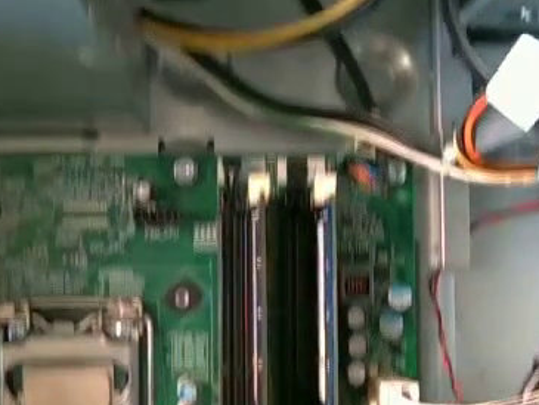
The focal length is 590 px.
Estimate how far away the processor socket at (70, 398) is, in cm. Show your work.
Actual size ≈ 4.5 cm
Opposite edges: (0, 397), (138, 399)
Size in the image = √((138 − 0)² + (399 − 397)²) = 138 px
Distance = focal length × actual size / size in the image = 590 × 4.5 / 138 = 19.2 cm
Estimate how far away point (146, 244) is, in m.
0.200
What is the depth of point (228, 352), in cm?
19.6
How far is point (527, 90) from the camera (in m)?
0.134
